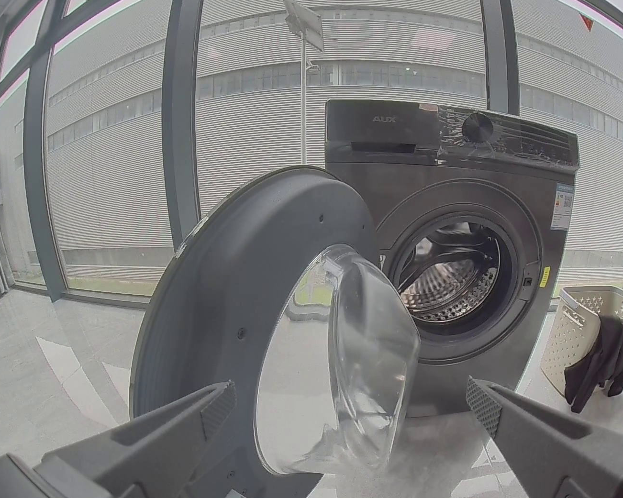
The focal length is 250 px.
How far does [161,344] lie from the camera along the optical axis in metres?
0.129

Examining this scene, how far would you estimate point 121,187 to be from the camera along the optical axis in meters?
1.267

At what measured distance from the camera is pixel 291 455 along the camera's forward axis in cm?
18.6

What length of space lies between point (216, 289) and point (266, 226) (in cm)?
5.4

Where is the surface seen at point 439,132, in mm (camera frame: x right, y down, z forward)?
(231, -220, 401)

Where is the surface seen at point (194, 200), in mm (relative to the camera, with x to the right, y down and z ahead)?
(-584, -243, 1187)

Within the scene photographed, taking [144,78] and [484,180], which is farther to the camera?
[144,78]

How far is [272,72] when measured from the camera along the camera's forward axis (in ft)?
3.288

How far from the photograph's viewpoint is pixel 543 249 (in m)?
0.428

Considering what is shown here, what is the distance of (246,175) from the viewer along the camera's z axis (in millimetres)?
1154

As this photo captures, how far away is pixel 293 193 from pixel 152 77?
147.4cm

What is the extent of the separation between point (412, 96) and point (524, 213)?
2.611 ft

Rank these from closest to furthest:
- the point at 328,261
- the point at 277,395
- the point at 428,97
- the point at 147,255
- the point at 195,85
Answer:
1. the point at 277,395
2. the point at 328,261
3. the point at 428,97
4. the point at 195,85
5. the point at 147,255

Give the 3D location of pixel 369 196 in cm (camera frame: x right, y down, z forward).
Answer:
(10.9, -10.0, 46.1)

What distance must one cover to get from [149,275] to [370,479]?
152.8 cm

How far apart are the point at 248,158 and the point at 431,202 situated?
927 mm

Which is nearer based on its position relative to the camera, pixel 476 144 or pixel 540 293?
pixel 476 144

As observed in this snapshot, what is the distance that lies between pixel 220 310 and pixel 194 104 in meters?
1.305

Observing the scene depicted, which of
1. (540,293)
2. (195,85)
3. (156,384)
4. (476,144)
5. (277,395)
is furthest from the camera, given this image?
(195,85)

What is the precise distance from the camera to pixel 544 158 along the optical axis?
36.8 centimetres

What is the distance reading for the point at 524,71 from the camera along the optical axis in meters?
0.755

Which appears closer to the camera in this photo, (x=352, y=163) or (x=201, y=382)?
(x=201, y=382)

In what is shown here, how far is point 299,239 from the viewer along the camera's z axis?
0.208 metres
